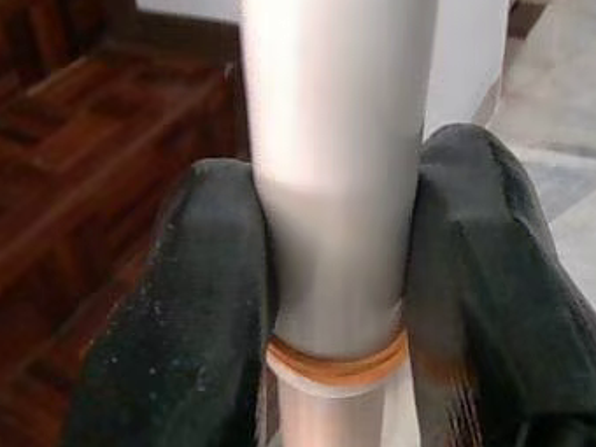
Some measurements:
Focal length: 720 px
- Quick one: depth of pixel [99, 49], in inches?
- 40.9in
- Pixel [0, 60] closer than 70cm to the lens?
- nope
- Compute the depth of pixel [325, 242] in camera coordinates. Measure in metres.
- 0.086m
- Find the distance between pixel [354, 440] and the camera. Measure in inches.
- 4.7in
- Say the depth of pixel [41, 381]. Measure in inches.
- 31.5in
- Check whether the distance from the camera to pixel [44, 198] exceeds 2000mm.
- nope
